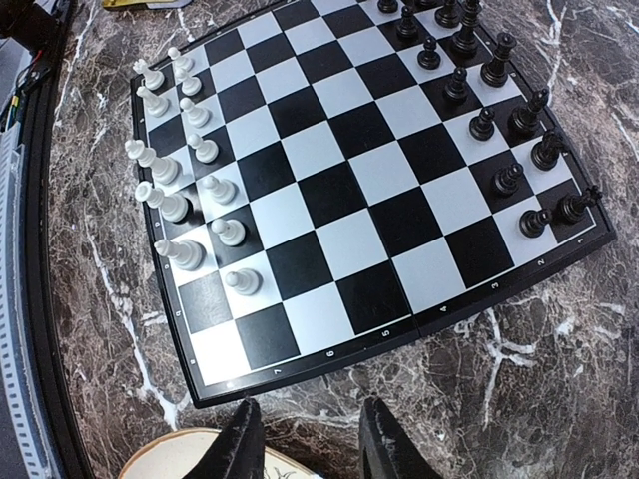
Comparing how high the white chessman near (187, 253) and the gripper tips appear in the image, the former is higher.
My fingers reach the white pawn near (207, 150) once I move 7 cm left, 5 cm up and 15 cm forward.
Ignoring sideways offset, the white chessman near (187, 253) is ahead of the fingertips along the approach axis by 11 cm.
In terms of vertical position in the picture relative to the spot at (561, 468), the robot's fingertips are further up.
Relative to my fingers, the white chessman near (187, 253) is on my left.
